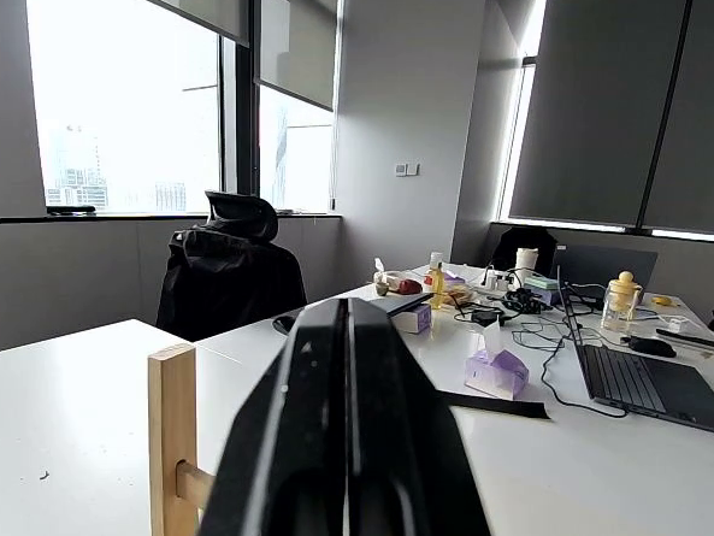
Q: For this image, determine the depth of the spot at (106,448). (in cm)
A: 49.7 cm, roughly.
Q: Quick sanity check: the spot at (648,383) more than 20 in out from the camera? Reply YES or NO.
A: YES.
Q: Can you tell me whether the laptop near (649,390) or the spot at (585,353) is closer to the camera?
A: The laptop near (649,390) sits closer.
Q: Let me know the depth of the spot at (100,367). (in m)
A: Around 0.708 m.
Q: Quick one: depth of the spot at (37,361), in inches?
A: 27.9 in.
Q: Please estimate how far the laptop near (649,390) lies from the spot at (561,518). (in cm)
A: About 47.3 cm.
